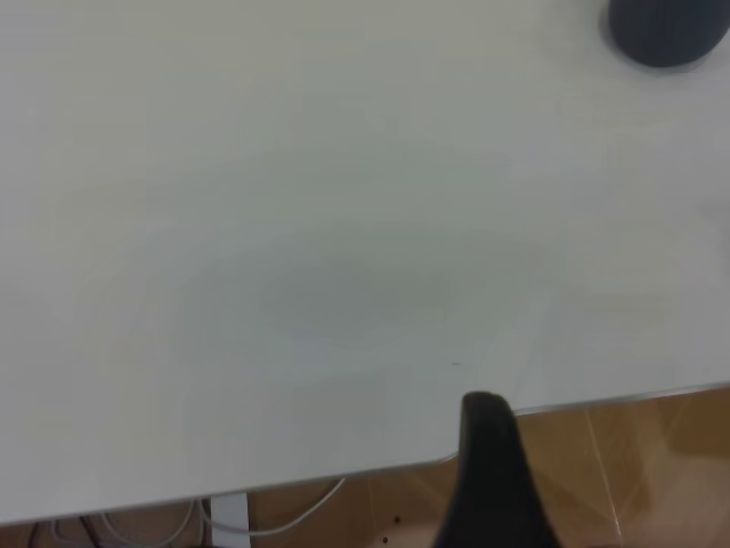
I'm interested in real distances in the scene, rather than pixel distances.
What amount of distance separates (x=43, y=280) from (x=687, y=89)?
1.698 ft

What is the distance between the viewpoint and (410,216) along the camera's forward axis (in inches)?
20.79

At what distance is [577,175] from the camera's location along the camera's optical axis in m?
0.541

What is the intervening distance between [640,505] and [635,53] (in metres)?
1.176

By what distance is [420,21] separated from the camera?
59.4 cm

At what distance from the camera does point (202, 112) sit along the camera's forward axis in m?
0.561

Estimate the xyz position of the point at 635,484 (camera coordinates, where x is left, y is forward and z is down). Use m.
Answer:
(-0.557, 1.496, 0.430)

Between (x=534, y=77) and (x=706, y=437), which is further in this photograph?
(x=706, y=437)

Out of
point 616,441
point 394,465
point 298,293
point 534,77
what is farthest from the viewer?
point 616,441

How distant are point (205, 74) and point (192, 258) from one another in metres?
0.163

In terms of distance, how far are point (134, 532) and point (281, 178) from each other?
116.8 cm

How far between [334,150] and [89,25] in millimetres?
240

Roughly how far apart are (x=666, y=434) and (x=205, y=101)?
1327 mm

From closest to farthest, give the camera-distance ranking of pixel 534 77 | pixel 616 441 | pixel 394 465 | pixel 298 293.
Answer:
pixel 394 465 → pixel 298 293 → pixel 534 77 → pixel 616 441

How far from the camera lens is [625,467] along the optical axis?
1.507 meters

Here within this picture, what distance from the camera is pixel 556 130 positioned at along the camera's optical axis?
55.5 cm

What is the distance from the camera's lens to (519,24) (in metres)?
0.592

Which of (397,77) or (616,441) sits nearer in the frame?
(397,77)

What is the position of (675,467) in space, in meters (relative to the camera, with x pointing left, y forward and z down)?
(-0.648, 1.510, 0.397)

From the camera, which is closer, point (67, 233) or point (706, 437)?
point (67, 233)

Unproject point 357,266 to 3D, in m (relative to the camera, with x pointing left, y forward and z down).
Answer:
(0.011, 0.513, -0.012)

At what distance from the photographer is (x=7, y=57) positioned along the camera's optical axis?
0.581 metres

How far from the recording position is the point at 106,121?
1.831 feet
